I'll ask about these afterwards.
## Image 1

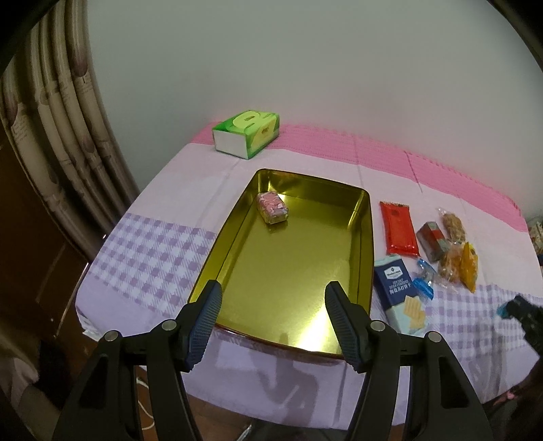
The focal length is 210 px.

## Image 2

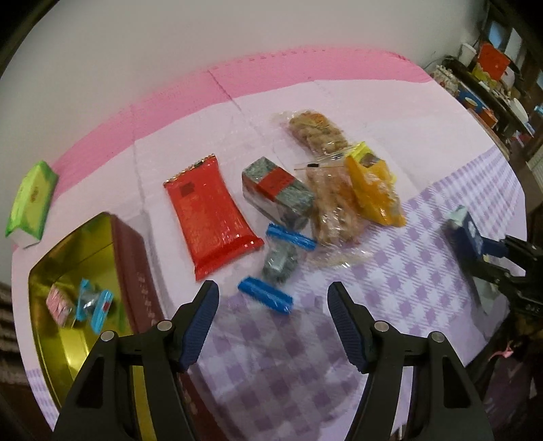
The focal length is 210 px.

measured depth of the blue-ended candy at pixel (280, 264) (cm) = 15.6
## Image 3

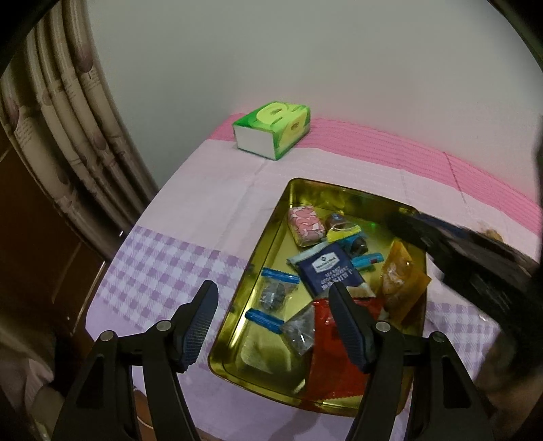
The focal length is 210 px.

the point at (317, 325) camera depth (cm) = 15.0
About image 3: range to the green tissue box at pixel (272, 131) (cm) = 31.4
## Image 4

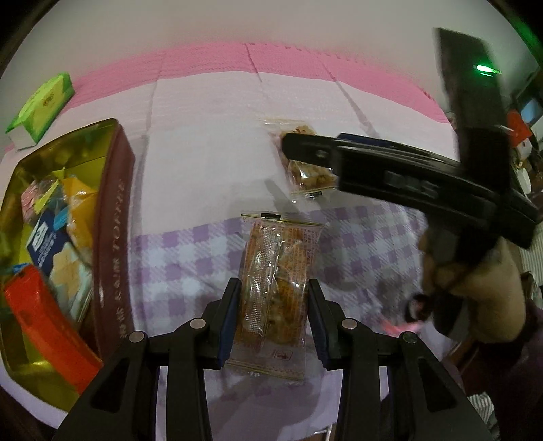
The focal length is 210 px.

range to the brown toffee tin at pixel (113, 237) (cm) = 11.6
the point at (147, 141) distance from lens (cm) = 17.6
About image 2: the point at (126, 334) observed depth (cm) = 13.8
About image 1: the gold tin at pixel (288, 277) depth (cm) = 25.2
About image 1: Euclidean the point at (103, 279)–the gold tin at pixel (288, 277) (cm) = 28.4
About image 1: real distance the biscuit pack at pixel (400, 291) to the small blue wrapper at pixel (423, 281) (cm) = 4.4
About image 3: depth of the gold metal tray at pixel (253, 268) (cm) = 20.3
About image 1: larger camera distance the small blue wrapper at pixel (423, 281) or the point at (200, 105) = point at (200, 105)
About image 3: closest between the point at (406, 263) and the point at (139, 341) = point at (139, 341)
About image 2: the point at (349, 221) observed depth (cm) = 16.6
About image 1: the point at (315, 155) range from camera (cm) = 43.1
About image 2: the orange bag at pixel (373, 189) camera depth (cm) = 15.5
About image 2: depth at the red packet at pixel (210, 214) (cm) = 17.3
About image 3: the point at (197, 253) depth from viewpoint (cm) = 25.8
